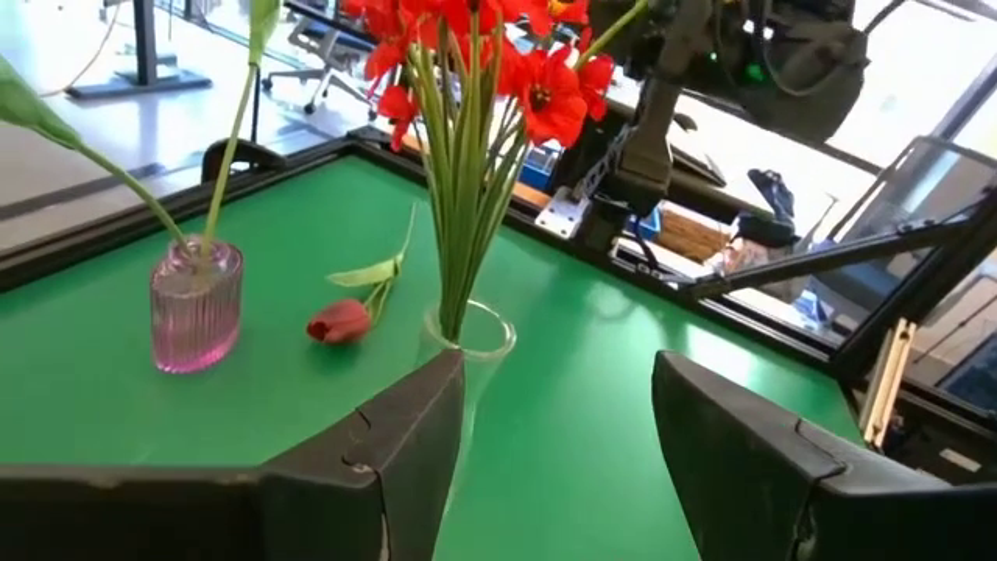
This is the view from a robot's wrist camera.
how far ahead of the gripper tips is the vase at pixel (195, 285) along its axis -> 0.196 meters
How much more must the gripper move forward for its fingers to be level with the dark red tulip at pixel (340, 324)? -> 0.253 meters
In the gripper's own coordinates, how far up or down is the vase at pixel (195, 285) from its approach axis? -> down by 0.051 meters
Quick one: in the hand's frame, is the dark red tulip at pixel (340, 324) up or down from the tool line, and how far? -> down by 0.104 meters
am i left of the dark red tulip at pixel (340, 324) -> no
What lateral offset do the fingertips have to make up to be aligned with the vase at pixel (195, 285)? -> left by 0.202 meters
